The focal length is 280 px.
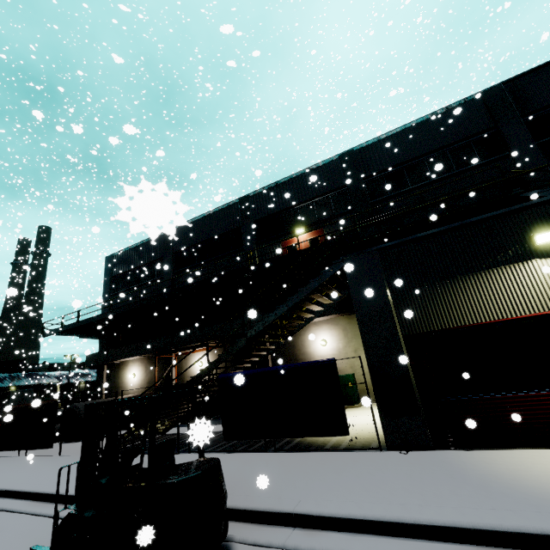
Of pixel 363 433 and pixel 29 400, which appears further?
pixel 29 400

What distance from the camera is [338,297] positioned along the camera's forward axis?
36.6 ft

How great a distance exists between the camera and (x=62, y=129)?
3.29 m

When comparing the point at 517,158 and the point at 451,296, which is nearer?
the point at 451,296

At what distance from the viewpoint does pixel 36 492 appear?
6.88 meters

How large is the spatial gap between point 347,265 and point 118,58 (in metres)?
7.46

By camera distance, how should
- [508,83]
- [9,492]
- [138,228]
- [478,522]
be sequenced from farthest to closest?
1. [508,83]
2. [9,492]
3. [478,522]
4. [138,228]

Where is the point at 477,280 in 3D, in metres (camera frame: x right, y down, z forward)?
(4.92, 0.14, 6.68)

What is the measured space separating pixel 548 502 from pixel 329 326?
41.2ft

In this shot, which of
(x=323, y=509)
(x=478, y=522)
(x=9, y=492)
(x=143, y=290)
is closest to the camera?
(x=478, y=522)

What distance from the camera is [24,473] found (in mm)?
9047

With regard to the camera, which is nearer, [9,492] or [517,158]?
[9,492]

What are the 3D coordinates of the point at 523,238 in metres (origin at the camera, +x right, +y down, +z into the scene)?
(5.85, -0.86, 6.47)

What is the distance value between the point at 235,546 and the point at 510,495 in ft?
12.9

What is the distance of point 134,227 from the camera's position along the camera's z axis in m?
0.54

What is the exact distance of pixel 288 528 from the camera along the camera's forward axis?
13.5 feet

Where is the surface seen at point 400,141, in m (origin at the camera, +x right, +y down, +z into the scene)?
(7.63, -8.15, 16.78)

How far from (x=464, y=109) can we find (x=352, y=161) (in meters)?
6.42

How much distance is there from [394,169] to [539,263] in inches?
473

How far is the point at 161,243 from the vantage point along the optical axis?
80.4 feet

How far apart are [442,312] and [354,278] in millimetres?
2287

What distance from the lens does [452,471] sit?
4.75 m

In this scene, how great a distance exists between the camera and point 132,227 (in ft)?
1.77
